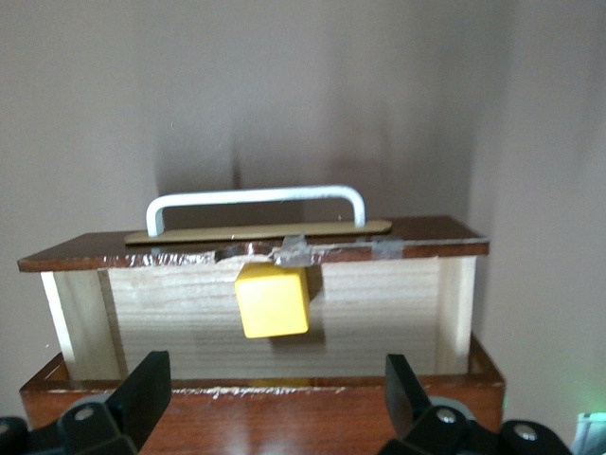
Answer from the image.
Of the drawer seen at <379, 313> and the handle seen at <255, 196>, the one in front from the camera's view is the handle.
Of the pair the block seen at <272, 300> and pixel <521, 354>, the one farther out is pixel <521, 354>.
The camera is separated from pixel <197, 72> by 39.0 centimetres.
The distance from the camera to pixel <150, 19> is 37.6 centimetres.
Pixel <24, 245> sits 45.9 centimetres from the camera.
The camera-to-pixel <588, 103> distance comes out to 38.1 centimetres.
